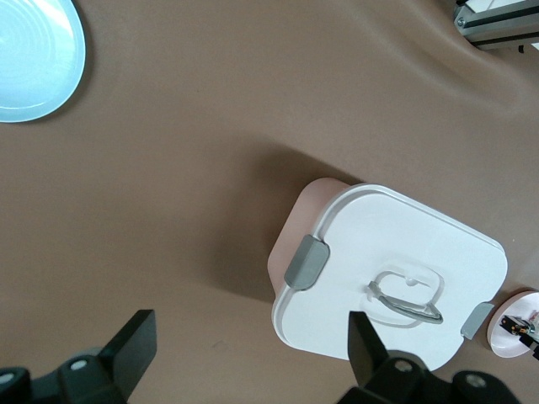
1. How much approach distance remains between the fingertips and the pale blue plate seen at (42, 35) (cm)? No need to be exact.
22 centimetres
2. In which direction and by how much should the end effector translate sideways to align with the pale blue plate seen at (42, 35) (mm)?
left: 250 millimetres
